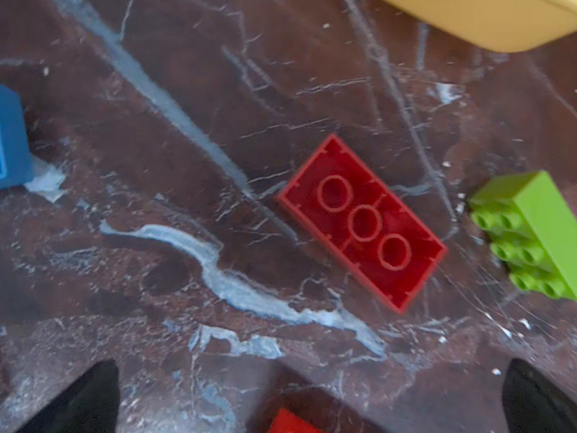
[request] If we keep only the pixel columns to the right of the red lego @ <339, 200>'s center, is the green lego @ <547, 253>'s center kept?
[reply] Yes
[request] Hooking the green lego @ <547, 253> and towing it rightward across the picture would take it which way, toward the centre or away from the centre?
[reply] Away from the centre
